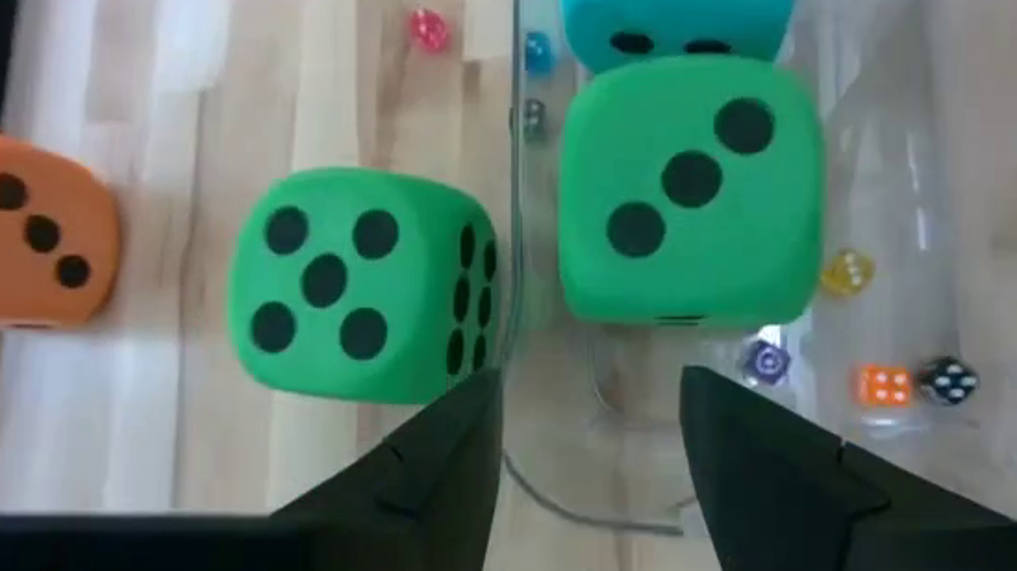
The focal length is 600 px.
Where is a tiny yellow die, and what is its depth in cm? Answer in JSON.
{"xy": [845, 277], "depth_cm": 22.9}
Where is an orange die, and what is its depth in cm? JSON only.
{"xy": [882, 380], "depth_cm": 23.0}
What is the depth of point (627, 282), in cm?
17.4
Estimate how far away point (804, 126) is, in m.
0.168
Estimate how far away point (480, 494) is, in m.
0.085
